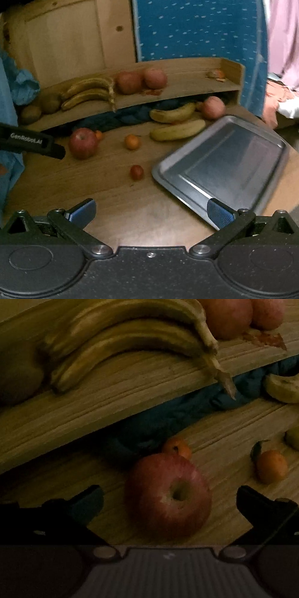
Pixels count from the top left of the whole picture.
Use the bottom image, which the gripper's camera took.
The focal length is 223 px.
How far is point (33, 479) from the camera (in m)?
0.202
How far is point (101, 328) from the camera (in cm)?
17.0
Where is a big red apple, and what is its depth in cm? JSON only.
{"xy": [168, 496], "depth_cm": 14.9}
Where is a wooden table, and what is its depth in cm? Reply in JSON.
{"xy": [228, 442], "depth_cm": 23.4}
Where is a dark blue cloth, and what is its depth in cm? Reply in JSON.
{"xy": [168, 414], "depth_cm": 19.5}
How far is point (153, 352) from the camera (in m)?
0.205
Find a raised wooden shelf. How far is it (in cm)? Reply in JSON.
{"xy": [137, 388], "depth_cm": 18.3}
